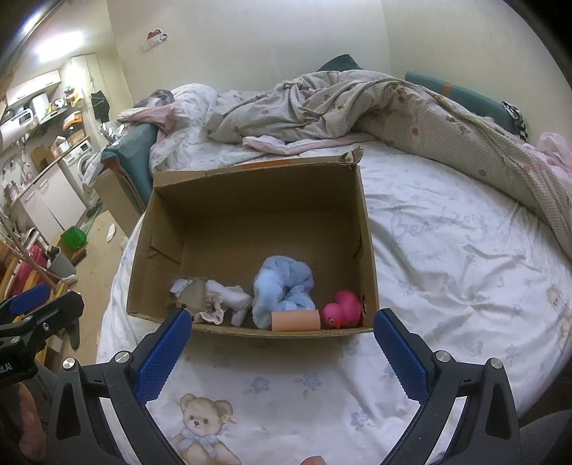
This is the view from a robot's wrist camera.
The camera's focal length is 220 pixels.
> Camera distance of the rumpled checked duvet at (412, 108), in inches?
17.6 in
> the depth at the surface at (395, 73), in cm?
116.2 cm
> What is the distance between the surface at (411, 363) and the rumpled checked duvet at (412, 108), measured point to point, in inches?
25.9 in
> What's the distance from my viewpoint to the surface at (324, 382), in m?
0.218 m
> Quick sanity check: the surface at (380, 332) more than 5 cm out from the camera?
yes
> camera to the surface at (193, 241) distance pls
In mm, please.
351 mm
